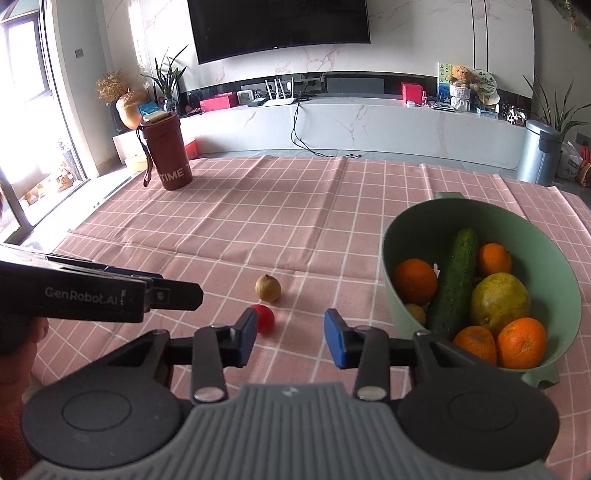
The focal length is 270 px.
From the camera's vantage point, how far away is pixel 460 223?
0.254 metres

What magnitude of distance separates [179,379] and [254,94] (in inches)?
77.56

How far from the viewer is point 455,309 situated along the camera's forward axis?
0.196m

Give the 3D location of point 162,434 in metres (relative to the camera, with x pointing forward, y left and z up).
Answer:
(0.041, 0.025, -0.036)

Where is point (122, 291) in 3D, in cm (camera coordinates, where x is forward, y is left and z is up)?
(10.6, 7.5, -1.9)

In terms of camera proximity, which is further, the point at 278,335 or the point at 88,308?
the point at 278,335

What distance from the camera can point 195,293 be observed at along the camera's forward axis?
0.172 meters

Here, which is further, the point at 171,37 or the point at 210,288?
the point at 171,37

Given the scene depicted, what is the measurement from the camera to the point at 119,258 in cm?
37.6

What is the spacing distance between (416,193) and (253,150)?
1.566m

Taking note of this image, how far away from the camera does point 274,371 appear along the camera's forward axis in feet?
0.725

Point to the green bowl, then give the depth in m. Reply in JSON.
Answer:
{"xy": [413, 229], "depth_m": 0.249}

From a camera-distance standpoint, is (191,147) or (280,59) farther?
(191,147)

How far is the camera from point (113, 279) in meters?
0.102

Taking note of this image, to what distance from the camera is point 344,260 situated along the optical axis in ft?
1.024

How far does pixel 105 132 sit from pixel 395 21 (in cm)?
258.3

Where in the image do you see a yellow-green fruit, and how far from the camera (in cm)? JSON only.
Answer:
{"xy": [499, 299], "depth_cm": 17.7}

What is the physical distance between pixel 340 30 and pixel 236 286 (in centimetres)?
167.0

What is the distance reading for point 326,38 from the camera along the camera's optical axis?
51.26 inches

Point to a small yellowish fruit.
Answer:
(417,313)

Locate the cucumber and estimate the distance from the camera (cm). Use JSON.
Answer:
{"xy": [453, 283], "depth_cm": 21.3}
